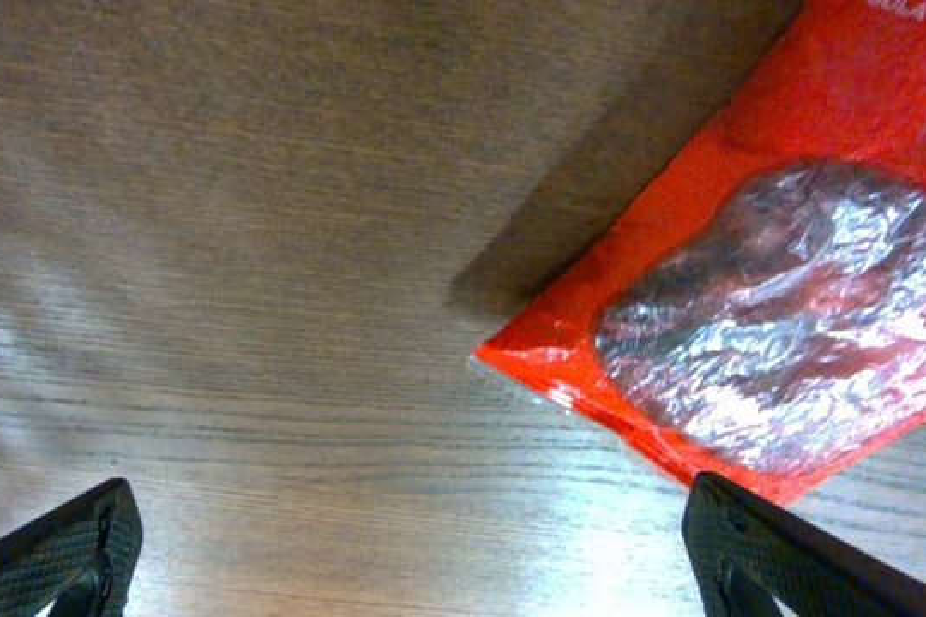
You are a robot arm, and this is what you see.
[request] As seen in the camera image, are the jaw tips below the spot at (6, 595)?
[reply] no
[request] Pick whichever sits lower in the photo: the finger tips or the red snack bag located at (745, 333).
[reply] the finger tips
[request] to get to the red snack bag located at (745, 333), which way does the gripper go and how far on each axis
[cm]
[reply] 8.6 centimetres right, 0.4 centimetres up, 5.6 centimetres forward
